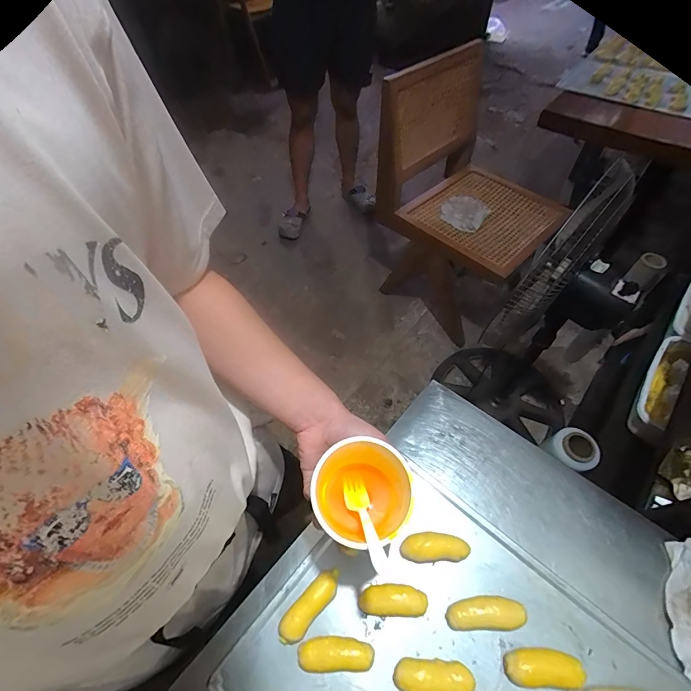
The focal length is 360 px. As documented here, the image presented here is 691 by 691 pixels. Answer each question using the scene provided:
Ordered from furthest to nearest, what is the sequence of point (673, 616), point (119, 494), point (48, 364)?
1. point (673, 616)
2. point (119, 494)
3. point (48, 364)

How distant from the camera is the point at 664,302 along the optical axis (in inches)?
48.42

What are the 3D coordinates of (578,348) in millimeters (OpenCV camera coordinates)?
(981, 11, 1520)

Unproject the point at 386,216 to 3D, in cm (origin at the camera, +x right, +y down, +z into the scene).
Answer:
(15.8, -49.5, 138.6)

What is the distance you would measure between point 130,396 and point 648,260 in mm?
1327

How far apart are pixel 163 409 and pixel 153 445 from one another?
0.027 meters

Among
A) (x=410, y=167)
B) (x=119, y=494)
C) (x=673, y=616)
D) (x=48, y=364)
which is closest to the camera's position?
(x=48, y=364)

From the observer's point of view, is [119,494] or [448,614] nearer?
[119,494]

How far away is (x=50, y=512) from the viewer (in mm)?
196

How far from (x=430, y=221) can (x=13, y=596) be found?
52.90 inches

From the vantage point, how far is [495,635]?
1.275 ft

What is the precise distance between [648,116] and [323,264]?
4.398 feet

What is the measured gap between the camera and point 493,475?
1.610 feet

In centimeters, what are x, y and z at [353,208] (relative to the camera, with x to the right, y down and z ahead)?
(4.6, -76.9, 202.7)

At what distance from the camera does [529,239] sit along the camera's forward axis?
51.26 inches

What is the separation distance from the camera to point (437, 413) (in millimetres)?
546

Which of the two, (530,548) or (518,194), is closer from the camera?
(530,548)

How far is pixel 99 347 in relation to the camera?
20.3 centimetres

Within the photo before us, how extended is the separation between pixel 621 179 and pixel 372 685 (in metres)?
1.052

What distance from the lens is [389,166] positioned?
1234mm

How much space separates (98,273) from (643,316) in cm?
166.6

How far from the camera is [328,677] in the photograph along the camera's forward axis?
1.237ft

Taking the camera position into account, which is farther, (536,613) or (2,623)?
(536,613)
